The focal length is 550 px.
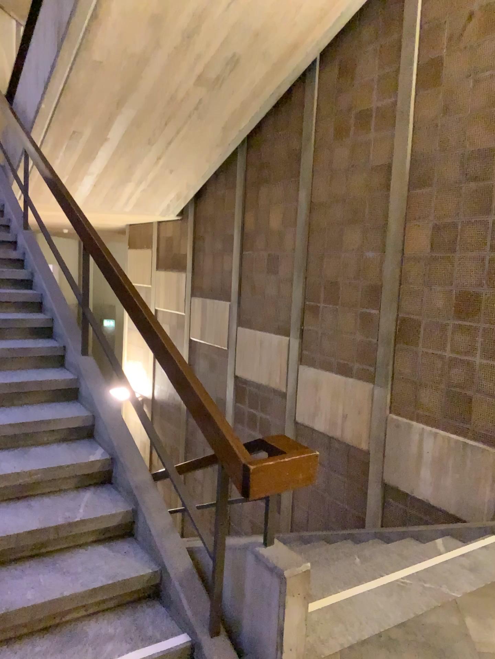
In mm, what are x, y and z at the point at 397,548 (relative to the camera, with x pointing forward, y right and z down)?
(3629, 997, 1499)

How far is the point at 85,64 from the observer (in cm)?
480

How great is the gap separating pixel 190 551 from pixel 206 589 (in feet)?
0.54

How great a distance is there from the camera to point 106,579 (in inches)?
92.3

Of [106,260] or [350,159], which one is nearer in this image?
[106,260]

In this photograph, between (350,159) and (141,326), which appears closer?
(141,326)

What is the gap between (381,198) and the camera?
467 cm

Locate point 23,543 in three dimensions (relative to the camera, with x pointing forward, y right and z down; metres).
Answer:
(2.44, -1.00, 0.99)

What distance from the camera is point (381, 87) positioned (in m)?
4.63

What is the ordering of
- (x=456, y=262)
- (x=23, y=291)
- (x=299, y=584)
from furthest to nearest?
(x=23, y=291), (x=456, y=262), (x=299, y=584)

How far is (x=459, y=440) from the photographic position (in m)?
4.02

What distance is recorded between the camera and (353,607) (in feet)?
8.85

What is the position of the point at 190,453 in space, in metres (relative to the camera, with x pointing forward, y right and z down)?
(3.01, -0.31, 0.72)

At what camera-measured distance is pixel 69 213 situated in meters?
3.60

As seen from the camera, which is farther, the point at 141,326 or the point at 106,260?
the point at 106,260

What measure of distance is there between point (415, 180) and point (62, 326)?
294cm

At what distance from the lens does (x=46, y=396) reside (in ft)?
11.4

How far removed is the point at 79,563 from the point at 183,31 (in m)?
4.08

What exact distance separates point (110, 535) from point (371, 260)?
317cm

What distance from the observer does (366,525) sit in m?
4.79

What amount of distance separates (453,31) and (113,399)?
11.7ft

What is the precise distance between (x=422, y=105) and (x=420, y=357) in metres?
1.98

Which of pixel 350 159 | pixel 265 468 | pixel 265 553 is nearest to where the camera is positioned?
pixel 265 468
